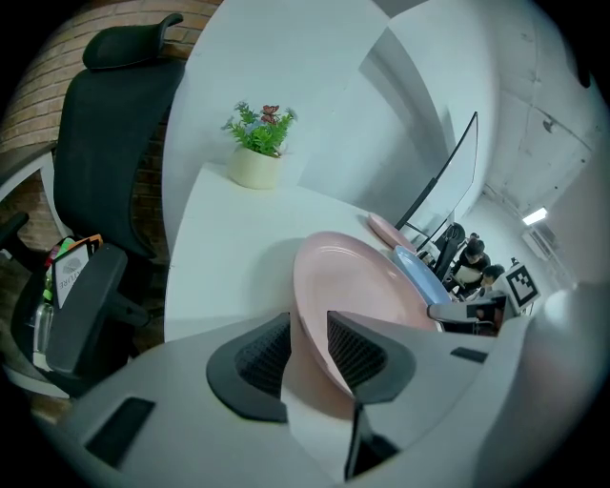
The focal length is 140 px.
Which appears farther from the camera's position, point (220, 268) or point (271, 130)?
point (271, 130)

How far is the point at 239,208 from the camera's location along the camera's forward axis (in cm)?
22.3

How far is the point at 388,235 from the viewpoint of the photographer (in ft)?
1.472

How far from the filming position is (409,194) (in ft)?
3.789

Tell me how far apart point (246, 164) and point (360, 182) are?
2.552 ft

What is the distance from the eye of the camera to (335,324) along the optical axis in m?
0.088

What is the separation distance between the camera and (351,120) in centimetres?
54.4

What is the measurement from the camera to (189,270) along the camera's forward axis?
10.9 centimetres

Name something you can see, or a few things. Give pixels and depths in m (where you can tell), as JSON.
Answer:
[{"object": "black office chair", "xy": [114, 114]}, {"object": "potted plant", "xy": [254, 157], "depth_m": 0.259}, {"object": "pink plate", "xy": [362, 285], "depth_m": 0.183}]

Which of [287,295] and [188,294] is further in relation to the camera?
[287,295]

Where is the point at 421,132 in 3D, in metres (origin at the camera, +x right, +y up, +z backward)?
(0.803, 0.783, -0.702)

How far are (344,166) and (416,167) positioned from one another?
2.440ft

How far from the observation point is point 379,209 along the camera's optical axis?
1129mm

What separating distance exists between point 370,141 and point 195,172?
2.694 ft

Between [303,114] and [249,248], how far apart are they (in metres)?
0.401

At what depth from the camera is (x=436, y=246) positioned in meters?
2.044

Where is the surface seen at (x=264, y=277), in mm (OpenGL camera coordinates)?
(-47, -38, -150)

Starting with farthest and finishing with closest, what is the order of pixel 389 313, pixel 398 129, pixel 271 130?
pixel 398 129
pixel 271 130
pixel 389 313
